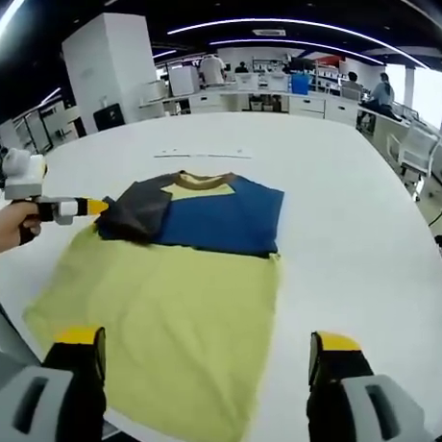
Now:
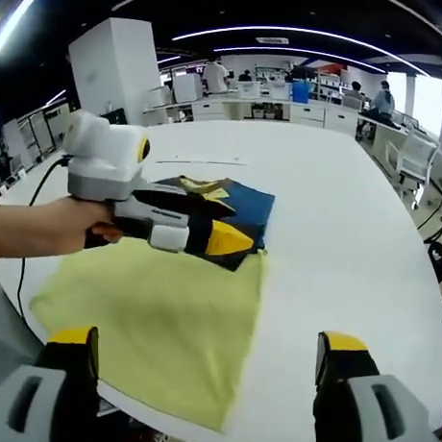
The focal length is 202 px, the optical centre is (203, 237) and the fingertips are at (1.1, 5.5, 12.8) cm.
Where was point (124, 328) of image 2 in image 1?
[122, 341]
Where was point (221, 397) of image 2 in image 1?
[233, 420]
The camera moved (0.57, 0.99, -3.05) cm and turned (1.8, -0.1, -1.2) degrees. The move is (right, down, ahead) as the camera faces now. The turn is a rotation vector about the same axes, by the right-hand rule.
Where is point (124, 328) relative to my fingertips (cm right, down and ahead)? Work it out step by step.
In image 1: (122, 341)
Lens distortion: too large to triangulate
Depth ~ 22.3 cm
Right of the camera ~ -10.0 cm
Down from the camera ~ 11.4 cm
Offset = (right, down, depth) - fingertips = (-10.0, 11.4, 22.3) - (1.1, 5.5, 12.8) = (-11.1, 5.9, 9.5) cm
Between the fingers? no
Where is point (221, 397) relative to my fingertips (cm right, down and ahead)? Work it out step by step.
In image 1: (233, 420)
Lens distortion: too large to triangulate
Depth ~ 15.4 cm
Right of the camera ~ 1.7 cm
Down from the camera ~ 15.8 cm
Offset = (right, down, depth) - fingertips = (1.7, 15.8, 15.4) - (1.1, 5.5, 12.8) = (0.6, 10.3, 2.6) cm
Between the fingers? no
